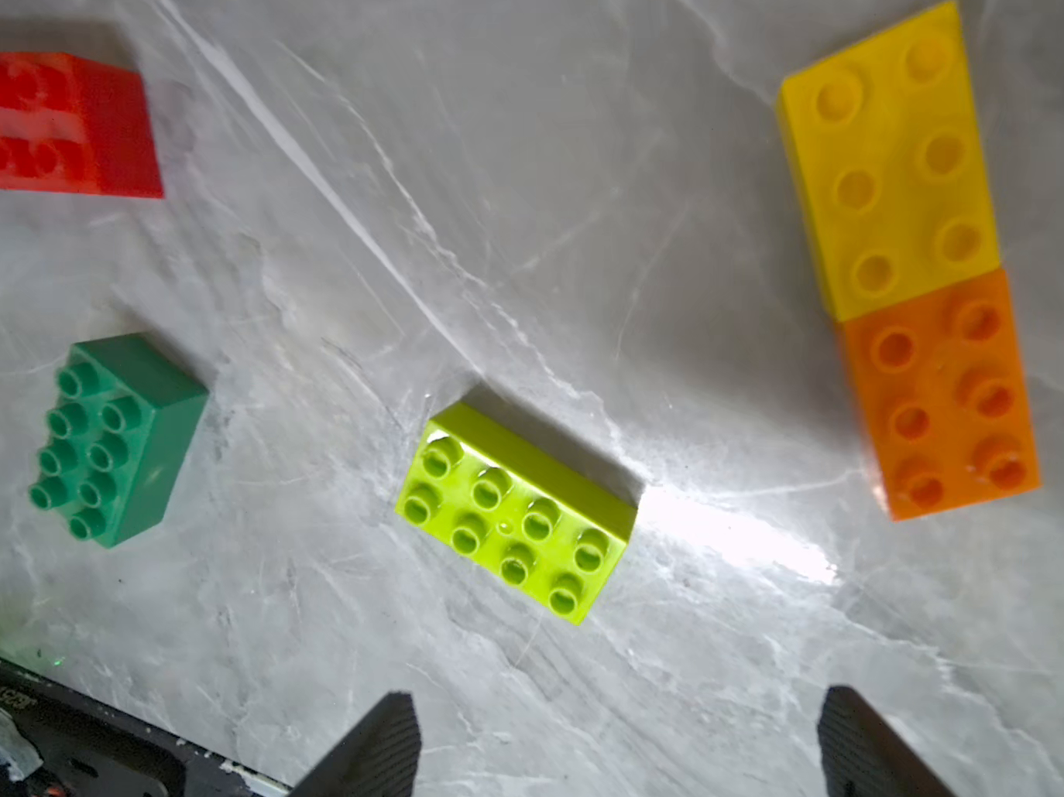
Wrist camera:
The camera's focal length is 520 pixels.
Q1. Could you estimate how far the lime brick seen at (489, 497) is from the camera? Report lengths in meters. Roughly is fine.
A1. Approx. 0.15 m

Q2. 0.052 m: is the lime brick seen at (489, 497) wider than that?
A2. No

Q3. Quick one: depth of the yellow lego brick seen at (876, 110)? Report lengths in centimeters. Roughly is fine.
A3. Approx. 10 cm

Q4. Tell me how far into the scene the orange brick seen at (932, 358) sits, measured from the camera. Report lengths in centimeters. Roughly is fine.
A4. Approx. 11 cm

